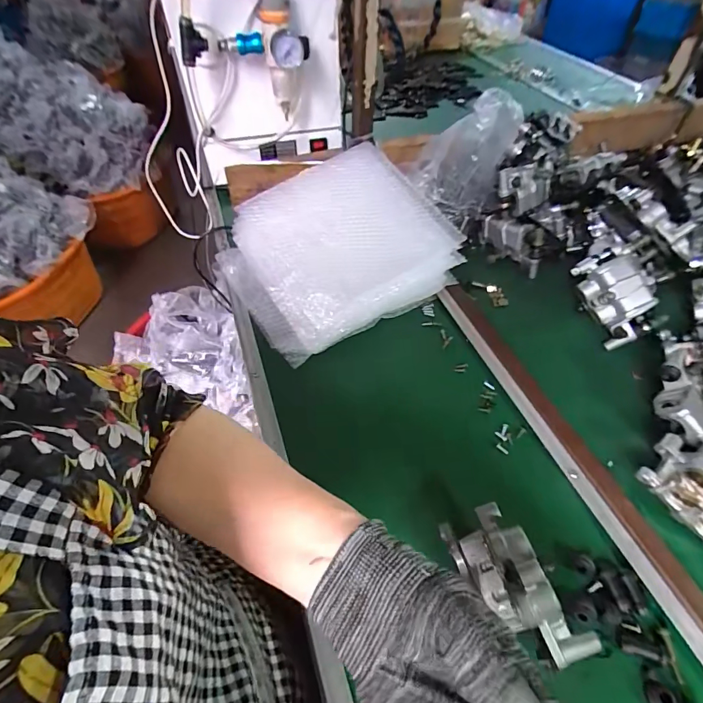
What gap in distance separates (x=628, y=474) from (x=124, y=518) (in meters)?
0.446

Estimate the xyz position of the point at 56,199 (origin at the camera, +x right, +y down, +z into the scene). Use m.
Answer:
(-1.037, -0.535, 1.427)

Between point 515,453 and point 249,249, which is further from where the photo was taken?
point 249,249

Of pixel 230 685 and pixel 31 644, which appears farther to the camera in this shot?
pixel 230 685

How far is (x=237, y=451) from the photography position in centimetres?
29.1

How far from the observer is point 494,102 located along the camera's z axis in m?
0.520

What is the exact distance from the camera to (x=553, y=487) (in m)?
0.391

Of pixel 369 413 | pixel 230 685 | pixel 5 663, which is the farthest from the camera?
pixel 369 413

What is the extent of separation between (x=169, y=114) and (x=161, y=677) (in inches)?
30.87

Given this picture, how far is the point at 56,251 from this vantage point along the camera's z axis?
1345mm

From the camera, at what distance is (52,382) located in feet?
0.677

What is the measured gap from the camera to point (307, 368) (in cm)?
48.4

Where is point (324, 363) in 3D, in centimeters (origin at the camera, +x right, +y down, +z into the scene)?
(-3.3, 1.5, 48.6)

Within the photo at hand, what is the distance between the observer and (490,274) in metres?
0.612

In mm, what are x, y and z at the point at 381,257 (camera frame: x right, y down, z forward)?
(33, -105, 452)

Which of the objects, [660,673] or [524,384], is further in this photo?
[524,384]

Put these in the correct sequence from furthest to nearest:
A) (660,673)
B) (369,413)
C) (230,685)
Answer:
(369,413), (660,673), (230,685)

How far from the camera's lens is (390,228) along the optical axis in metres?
0.476

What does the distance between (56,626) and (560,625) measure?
31.0 centimetres

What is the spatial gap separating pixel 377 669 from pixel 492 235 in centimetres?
57.7

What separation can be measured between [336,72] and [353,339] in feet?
1.365

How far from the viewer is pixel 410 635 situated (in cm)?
18.3

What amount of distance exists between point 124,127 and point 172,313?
105.1 centimetres
